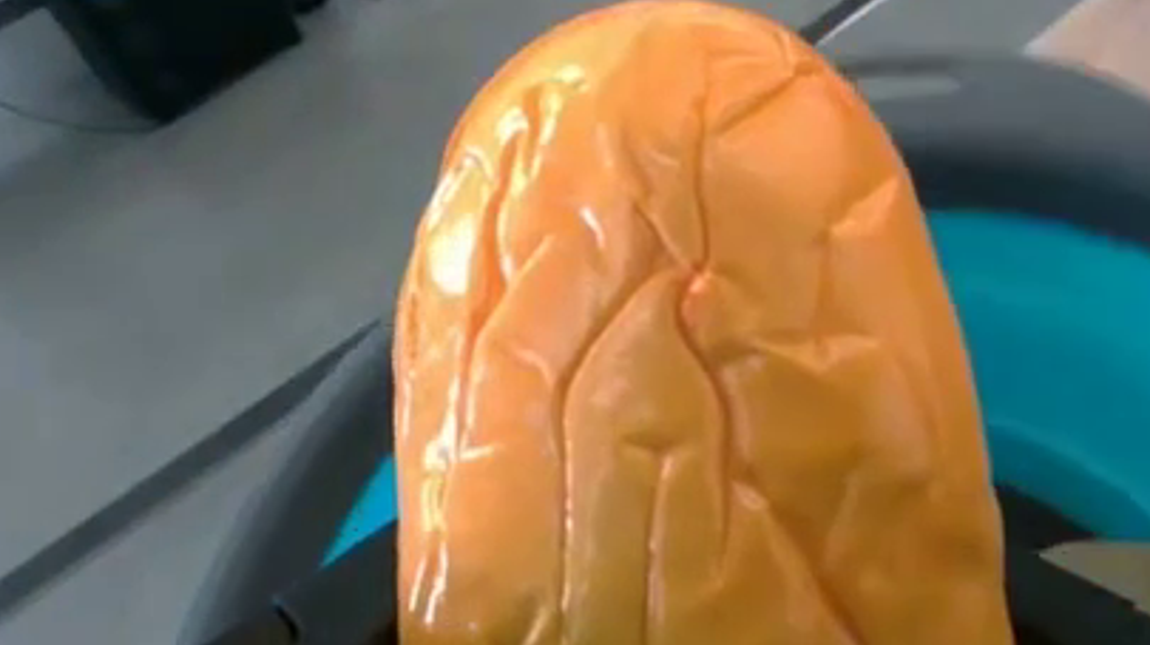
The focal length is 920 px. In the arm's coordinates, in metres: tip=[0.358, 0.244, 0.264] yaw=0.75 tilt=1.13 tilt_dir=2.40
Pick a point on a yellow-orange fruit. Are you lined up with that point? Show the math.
Yellow-orange fruit: at (702, 419)
Spot straight below the gripper: (677, 530)
Error right in the image ≈ 0.006 m
Error up in the image ≈ -0.017 m (as if seen from straight overhead; perspective puts the point's pixel above the landing spot)
Image right, in the arm's axes = (cos(yaw), sin(yaw)) = (cos(0.75), sin(0.75)) = (0.732, 0.682)
Image up, in the arm's axes = (-sin(yaw), cos(yaw)) = (-0.682, 0.732)
Move = error right × image right + error up × image up = 0.006 × (0.732, 0.682) + (-0.017) × (-0.682, 0.732) = (0.016, -0.008) m
Target = tip + move = (0.358, 0.244) + (0.016, -0.008) = (0.374, 0.236) m
Distance to move = √(0.016² + (-0.008)²) = 0.018 m
Lined up (within 0.02 m)? 0.018 < 0.02, so yes
